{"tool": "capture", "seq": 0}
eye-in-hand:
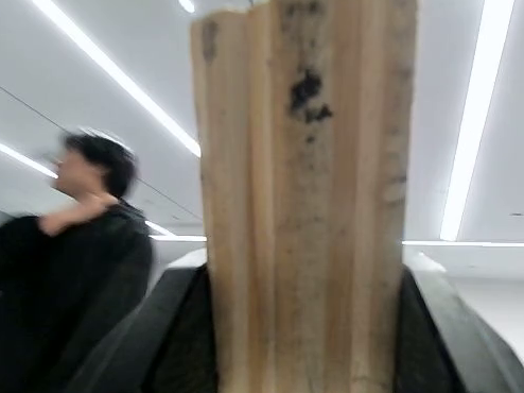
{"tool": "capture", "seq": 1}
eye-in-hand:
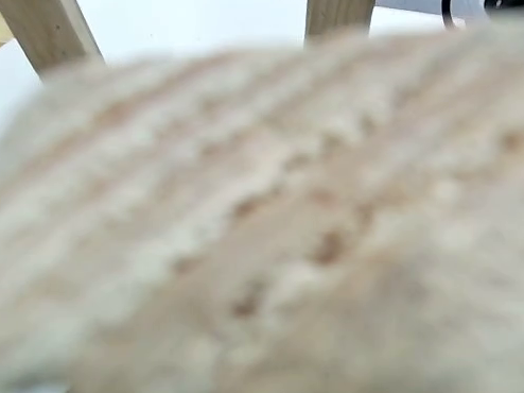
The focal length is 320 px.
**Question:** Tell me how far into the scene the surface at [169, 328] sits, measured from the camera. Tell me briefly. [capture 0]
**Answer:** Roughly 61 mm.

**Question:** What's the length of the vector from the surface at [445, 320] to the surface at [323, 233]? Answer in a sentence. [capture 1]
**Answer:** I'd say 34 mm.

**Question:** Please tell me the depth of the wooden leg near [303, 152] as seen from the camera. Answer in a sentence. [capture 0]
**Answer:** It's roughly 67 mm from the lens.

